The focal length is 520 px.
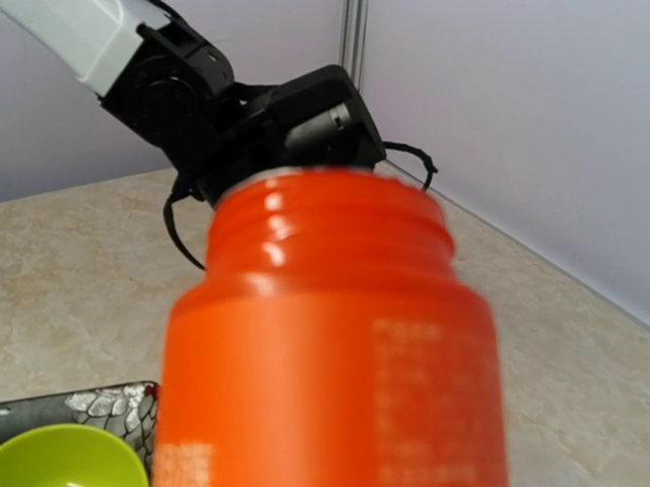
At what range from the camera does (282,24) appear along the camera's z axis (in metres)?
0.813

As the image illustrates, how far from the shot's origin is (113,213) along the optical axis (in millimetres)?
645

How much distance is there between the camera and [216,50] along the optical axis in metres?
0.347

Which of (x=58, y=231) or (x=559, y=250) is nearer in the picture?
(x=58, y=231)

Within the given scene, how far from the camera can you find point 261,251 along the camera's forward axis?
0.066 m

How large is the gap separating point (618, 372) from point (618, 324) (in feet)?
0.270

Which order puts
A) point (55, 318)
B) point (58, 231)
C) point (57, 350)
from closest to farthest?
point (57, 350) → point (55, 318) → point (58, 231)

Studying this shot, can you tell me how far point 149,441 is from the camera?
1.122 feet

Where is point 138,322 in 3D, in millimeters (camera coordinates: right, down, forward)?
(-171, 74, 472)

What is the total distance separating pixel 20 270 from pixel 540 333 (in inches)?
21.95

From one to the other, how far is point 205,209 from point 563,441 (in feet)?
1.625

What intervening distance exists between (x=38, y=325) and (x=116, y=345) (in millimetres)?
88

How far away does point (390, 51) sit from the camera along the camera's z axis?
0.826 meters

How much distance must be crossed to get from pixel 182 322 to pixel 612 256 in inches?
24.64

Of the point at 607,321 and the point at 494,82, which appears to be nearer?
the point at 607,321

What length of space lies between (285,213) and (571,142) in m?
0.616

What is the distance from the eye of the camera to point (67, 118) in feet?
2.296

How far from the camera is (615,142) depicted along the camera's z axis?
0.534 m

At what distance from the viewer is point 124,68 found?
0.927 ft

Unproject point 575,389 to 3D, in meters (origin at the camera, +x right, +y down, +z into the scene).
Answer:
(0.231, 0.132, 0.431)

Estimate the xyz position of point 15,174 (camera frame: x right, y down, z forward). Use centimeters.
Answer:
(-44.6, -10.3, 69.2)

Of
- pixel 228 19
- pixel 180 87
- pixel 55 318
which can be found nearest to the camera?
pixel 180 87

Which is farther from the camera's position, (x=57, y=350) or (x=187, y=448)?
(x=57, y=350)
